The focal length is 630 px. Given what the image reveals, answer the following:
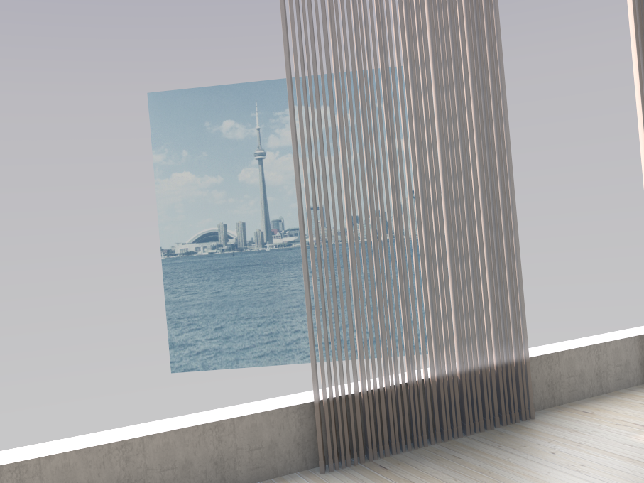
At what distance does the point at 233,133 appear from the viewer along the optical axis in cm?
3267

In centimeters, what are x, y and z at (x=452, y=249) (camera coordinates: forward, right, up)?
(274, 57, -4)

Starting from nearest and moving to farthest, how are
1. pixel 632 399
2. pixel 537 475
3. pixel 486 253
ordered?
pixel 537 475
pixel 486 253
pixel 632 399

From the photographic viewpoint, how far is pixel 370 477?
2341 mm

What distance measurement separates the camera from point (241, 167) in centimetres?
3264

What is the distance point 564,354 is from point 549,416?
0.35 metres

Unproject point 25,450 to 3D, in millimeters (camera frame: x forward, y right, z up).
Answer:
(2167, -1019, -720)

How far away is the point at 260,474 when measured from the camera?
2399 millimetres

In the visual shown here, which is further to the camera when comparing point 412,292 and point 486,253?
point 486,253

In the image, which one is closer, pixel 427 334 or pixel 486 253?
pixel 427 334

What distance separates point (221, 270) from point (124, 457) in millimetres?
30833

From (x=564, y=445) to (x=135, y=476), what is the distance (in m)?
1.65

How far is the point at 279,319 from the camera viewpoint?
3243 centimetres

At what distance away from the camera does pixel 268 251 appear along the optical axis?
32.5 metres

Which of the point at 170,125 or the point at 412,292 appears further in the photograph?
the point at 170,125

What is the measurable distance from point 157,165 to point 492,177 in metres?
31.7

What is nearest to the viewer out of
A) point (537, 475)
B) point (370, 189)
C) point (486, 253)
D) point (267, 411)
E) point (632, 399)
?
point (537, 475)

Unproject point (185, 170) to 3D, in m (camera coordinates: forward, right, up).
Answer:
(32.85, -7.10, 3.72)

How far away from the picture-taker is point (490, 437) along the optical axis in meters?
2.69

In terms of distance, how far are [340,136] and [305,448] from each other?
125 cm

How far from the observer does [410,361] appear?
8.74 feet

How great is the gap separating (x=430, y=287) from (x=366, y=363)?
442mm

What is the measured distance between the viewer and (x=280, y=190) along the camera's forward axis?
32482mm
